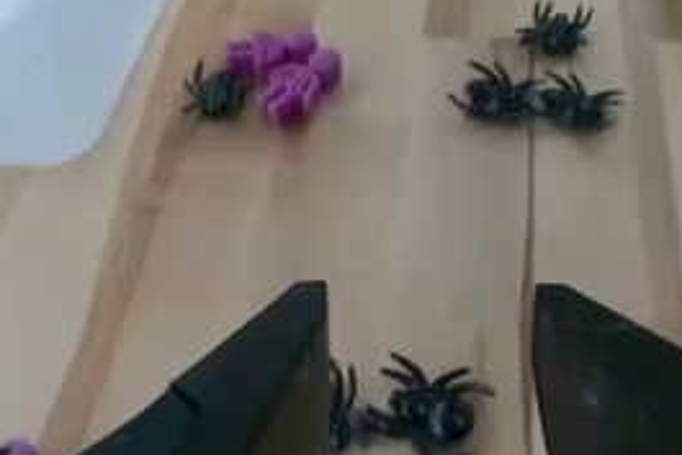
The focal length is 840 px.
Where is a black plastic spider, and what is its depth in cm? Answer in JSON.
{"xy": [433, 412], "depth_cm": 21.7}
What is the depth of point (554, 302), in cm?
10.0
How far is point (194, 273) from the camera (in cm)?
25.6
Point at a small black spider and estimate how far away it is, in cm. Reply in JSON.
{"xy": [500, 98], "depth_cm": 29.1}
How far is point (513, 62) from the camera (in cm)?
30.7
